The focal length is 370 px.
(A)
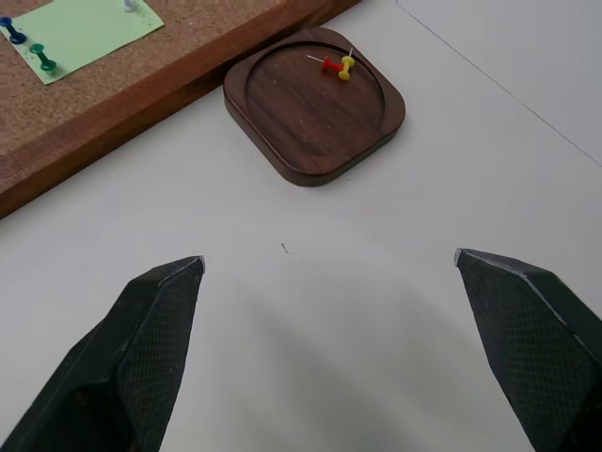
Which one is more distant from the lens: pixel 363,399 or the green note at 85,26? The green note at 85,26.
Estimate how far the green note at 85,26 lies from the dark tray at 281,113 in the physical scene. Around 12.5 centimetres.
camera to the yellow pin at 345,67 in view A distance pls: Around 21.7 centimetres.
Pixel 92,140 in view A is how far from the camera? Around 18.5 centimetres.
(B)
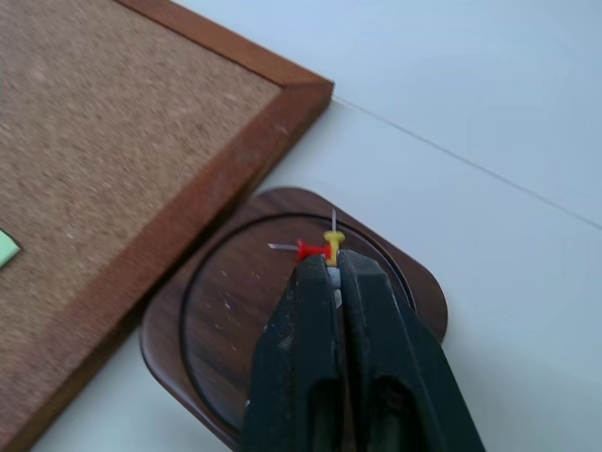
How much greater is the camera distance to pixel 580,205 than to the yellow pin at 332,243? Around 4.0 centimetres.
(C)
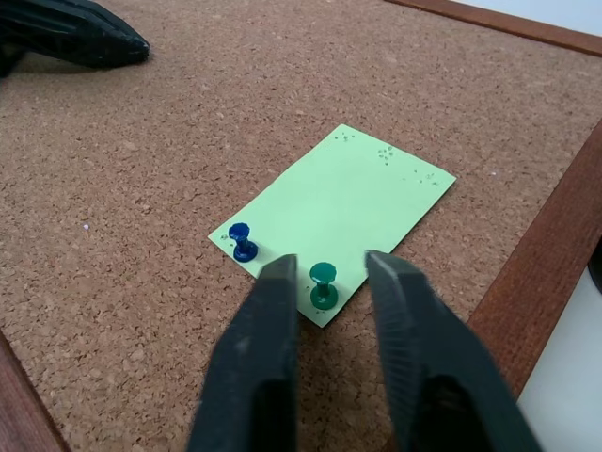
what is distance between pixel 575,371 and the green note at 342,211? Around 7.9 centimetres.
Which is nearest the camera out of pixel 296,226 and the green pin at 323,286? The green pin at 323,286.
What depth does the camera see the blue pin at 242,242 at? Around 11.1 centimetres.
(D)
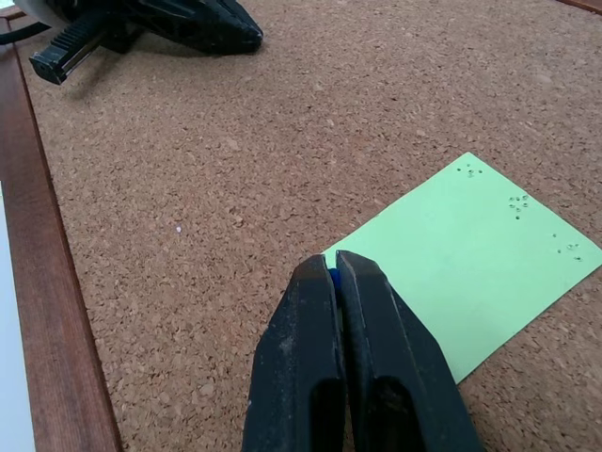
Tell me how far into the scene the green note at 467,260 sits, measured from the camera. Around 10.9 centimetres.
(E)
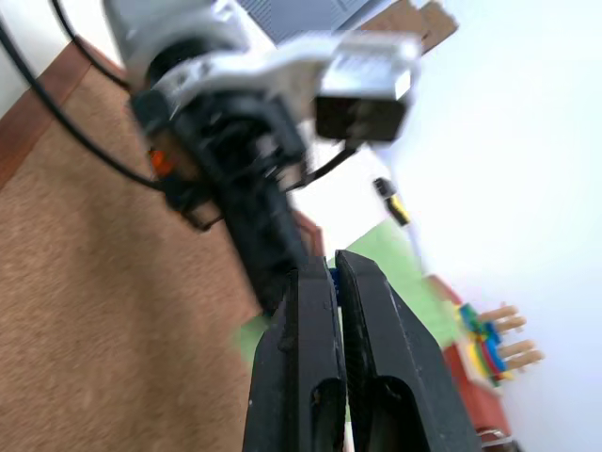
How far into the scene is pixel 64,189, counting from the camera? Around 20.0 centimetres.
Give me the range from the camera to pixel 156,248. Around 23.2 centimetres.
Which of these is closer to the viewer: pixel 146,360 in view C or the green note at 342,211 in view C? Pixel 146,360 in view C.
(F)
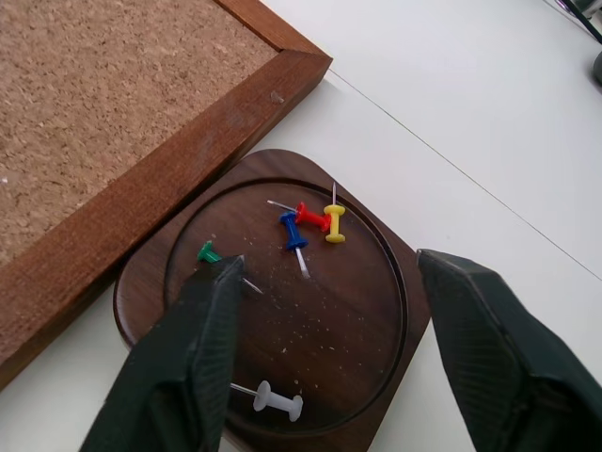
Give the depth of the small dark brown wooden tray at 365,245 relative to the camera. Around 14.1 centimetres.
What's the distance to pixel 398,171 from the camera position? Around 17.9 centimetres.
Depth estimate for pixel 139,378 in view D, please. Around 9.8 centimetres.
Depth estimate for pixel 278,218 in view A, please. Around 19.3 centimetres.
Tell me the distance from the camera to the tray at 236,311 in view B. Around 12.6 centimetres.
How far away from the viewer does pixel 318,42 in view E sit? Around 13.5 centimetres.
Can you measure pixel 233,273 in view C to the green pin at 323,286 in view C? Around 3.0 centimetres.
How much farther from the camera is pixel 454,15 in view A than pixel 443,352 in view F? 17.9 centimetres.
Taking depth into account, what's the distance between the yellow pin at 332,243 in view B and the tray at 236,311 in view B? Around 4.3 centimetres.
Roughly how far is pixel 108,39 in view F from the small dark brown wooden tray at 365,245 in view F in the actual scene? Around 12.2 centimetres.
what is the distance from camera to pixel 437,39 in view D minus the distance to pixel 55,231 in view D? Around 4.9 centimetres.
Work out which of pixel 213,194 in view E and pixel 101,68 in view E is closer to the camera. Pixel 213,194 in view E.
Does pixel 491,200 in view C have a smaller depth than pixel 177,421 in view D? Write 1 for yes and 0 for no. 0
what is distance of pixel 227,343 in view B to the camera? Around 12.1 centimetres.
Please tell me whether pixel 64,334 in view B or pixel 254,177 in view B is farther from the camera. Pixel 254,177 in view B.
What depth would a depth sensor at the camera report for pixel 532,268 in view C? Around 10.8 centimetres.
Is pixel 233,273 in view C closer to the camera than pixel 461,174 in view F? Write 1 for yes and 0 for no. 1
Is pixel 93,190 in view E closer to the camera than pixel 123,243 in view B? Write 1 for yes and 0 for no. 0
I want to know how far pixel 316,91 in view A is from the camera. Around 21.4 centimetres.
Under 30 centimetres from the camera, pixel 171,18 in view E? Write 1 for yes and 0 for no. 1
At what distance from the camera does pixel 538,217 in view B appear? Around 17.2 centimetres.
